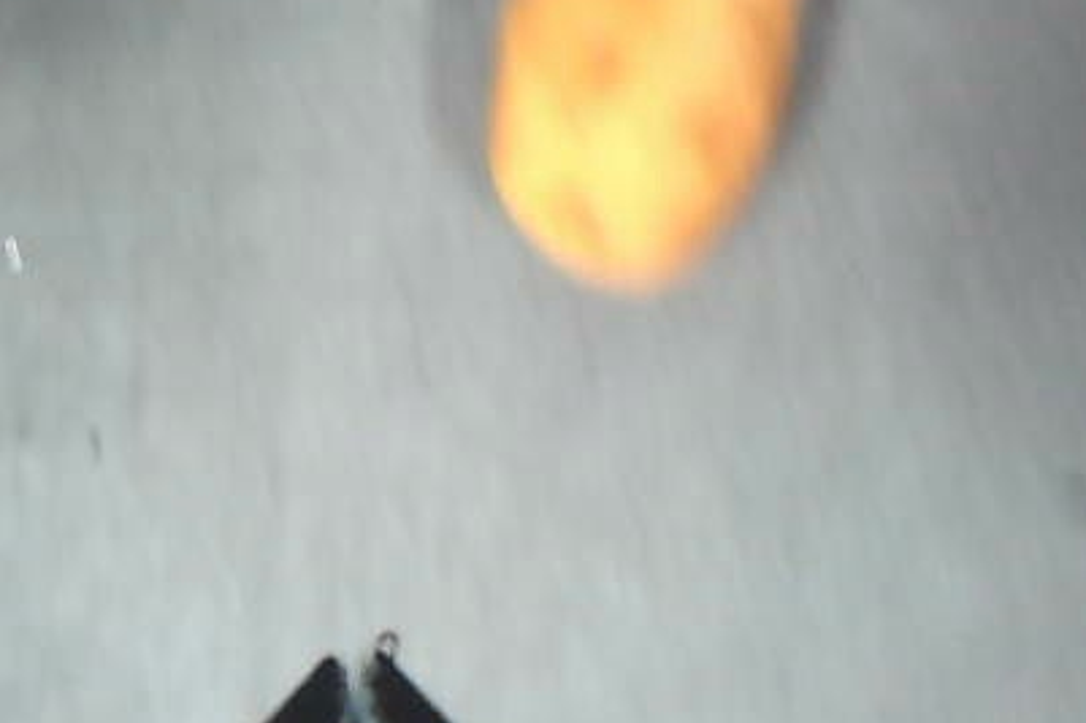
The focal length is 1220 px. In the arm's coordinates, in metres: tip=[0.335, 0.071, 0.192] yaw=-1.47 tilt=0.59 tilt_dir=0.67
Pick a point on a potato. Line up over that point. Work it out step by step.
Potato: pixel (648, 52)
Spot straight below the gripper: (607, 638)
Error right in the picture ~ 0.018 m
Error up in the picture ~ 0.126 m
Picture right, in the arm's axes = (cos(yaw), sin(yaw)) = (cos(-1.47), sin(-1.47)) = (0.101, -0.995)
Picture up, in the arm's axes = (-sin(yaw), cos(yaw)) = (0.995, 0.101)
Move = error right * picture right + error up * picture up = 0.018 * (0.101, -0.995) + 0.126 * (0.995, 0.101) = (0.127, -0.005) m
Goal = tip + move = (0.335, 0.071) + (0.127, -0.005) = (0.462, 0.066) m
Distance to move = sqrt(0.127**2 + (-0.005)**2) = 0.127 m
Lined up before moving (within 0.02 m)? 0.127 >= 0.02, so no
